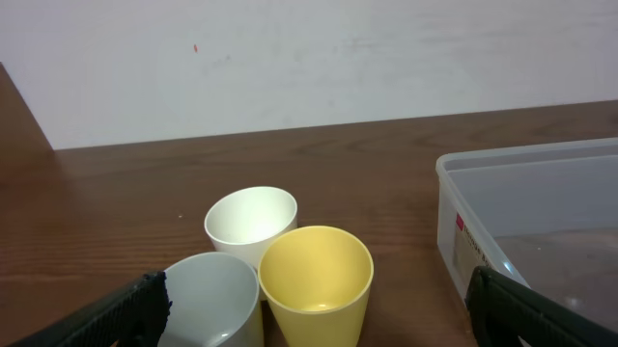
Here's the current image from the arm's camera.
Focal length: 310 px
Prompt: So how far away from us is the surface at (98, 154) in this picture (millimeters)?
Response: I'd estimate 592 millimeters.

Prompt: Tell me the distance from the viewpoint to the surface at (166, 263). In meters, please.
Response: Depth: 0.337 meters.

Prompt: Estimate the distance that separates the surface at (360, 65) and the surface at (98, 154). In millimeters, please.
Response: Roughly 517 millimeters.

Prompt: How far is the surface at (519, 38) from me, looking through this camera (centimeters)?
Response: Somewhere near 52.9 centimeters.

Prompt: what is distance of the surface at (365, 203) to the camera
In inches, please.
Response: The camera is 15.7 inches from the surface at (365, 203).

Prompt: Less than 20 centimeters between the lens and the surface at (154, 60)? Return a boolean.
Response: false

